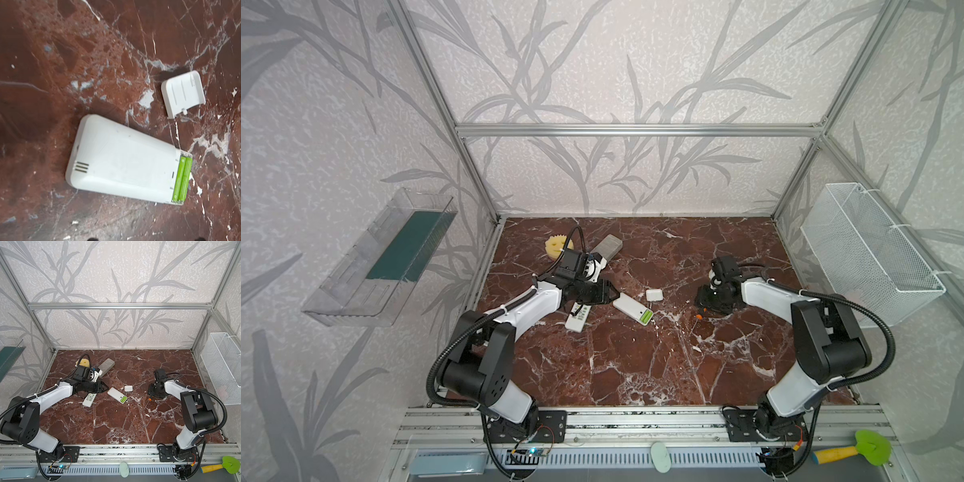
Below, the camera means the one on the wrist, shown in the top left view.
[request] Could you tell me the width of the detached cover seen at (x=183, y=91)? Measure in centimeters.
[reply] Around 3.7 centimeters across.
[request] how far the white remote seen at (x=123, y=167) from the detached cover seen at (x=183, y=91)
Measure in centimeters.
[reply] That's roughly 10.3 centimeters.
